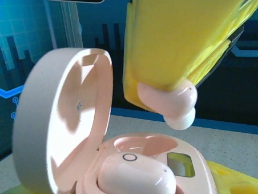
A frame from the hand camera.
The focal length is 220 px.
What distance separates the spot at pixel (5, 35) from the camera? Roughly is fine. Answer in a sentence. Looking through the camera, the spot at pixel (5, 35) is about 0.60 m away.
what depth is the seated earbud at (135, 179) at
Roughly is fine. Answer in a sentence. The camera is separated from the seated earbud at (135, 179) by 0.06 m.
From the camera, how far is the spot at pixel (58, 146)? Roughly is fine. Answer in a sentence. The depth of the spot at pixel (58, 146) is 0.06 m.
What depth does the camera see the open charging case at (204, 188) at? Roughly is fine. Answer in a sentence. From where the picture was taken, the open charging case at (204, 188) is about 0.06 m away.
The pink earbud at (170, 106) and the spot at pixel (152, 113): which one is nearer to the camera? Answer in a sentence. Of the two, the pink earbud at (170, 106) and the spot at pixel (152, 113), the one nearest the camera is the pink earbud at (170, 106).
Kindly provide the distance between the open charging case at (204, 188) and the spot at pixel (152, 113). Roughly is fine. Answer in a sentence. The distance from the open charging case at (204, 188) to the spot at pixel (152, 113) is 0.71 m.
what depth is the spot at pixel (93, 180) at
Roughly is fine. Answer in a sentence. The z-distance from the camera to the spot at pixel (93, 180) is 0.06 m.
